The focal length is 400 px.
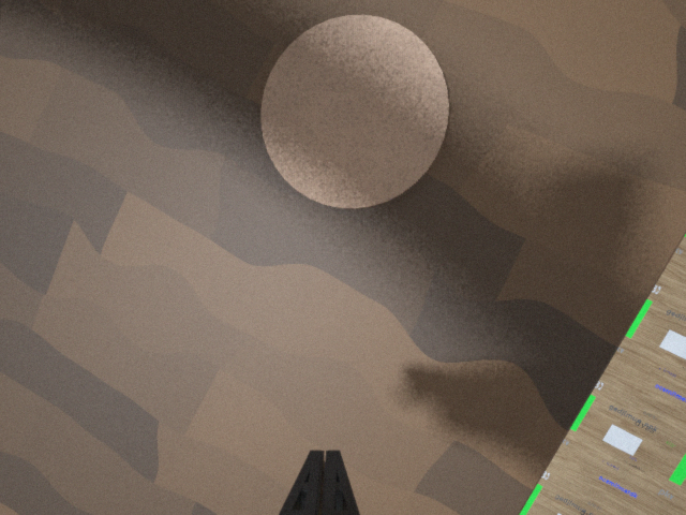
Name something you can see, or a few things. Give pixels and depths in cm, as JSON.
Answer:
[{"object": "coaster", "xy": [355, 112], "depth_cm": 20.8}]

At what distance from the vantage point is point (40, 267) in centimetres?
24.6

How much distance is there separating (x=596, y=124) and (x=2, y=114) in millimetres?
333

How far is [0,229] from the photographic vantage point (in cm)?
24.9

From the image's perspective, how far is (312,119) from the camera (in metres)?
0.21

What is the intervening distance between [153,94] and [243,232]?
0.09m

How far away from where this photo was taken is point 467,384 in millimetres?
212

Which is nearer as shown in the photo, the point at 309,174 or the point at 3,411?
the point at 309,174

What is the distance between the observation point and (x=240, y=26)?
8.58 inches

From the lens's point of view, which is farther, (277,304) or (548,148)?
(277,304)

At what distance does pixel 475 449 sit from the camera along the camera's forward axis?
0.699 ft

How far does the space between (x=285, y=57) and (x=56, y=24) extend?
0.14 m

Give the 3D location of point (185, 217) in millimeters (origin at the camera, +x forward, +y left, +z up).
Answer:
(230, 90, 23)

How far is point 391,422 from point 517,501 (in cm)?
7.6

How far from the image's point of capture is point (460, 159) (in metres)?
0.20

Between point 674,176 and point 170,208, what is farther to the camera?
point 170,208

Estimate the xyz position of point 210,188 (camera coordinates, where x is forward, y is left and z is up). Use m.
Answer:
(0.226, 0.074, 0.039)

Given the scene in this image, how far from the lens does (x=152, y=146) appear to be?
23.0 cm
